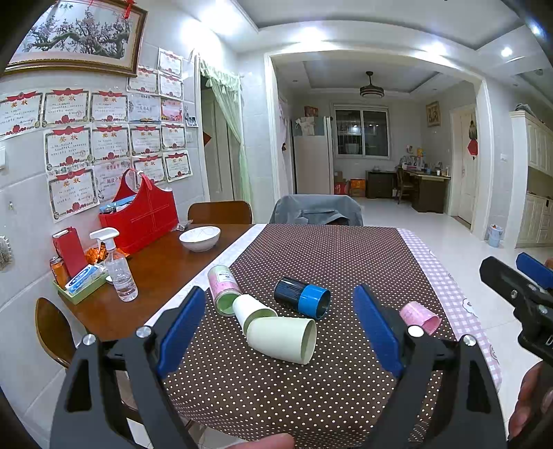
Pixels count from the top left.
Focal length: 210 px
Comparing the white cup @ [249, 307] with the brown polka-dot cloth @ [311, 256], the object at greater depth is the brown polka-dot cloth.
The depth at the blue collar @ [302, 297] is 41 centimeters.
The range from the camera to the smooth cream cup @ [281, 340] is 29 centimeters.
The camera sees the point at [265, 263] at a depth of 67 centimeters.
Seen from the camera, the point at [302, 111] lies at a depth of 411 centimeters.
The point at [200, 239] appears at a camera distance of 82 centimeters.
